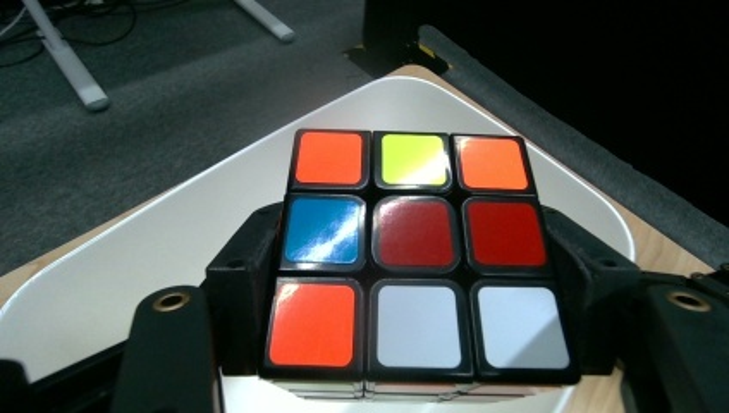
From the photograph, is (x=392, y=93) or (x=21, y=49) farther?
(x=21, y=49)

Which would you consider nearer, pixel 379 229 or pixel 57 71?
pixel 379 229

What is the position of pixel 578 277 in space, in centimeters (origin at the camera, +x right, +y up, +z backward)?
(4.1, -1.4, -7.1)

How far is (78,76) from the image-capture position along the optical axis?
123.6 cm

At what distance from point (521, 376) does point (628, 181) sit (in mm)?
1476

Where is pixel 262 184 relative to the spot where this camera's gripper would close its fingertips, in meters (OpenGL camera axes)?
(-0.070, 0.021, -0.108)

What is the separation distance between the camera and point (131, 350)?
5.6 centimetres

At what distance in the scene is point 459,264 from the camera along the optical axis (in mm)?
79

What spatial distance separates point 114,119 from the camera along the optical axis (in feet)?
3.969

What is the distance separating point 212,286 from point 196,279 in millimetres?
178

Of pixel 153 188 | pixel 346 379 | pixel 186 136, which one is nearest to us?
pixel 346 379

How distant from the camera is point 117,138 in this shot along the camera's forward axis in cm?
116.9

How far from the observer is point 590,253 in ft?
0.240

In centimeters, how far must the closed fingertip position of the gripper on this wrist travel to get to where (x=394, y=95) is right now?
16.3

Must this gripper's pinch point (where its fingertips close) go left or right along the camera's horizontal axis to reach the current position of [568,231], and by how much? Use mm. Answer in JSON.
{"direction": "right", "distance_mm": 36}

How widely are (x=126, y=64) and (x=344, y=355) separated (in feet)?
5.420

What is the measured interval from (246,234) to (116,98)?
4.872ft

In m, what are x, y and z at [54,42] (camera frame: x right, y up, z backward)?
(-1.073, 0.569, -1.280)

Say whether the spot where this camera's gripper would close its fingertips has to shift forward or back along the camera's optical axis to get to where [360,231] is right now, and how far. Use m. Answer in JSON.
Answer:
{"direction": "back", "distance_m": 0.031}

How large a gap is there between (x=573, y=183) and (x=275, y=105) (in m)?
1.270

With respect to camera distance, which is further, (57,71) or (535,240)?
(57,71)

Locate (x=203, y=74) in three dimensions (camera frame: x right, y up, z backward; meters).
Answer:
(-0.601, 0.493, -1.385)

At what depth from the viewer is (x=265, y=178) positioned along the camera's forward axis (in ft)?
0.720

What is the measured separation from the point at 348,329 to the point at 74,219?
47.89 inches

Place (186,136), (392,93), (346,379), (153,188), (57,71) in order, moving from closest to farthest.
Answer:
(346,379)
(392,93)
(153,188)
(186,136)
(57,71)

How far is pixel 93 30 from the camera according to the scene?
1.443m

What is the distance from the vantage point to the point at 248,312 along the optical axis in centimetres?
7.0
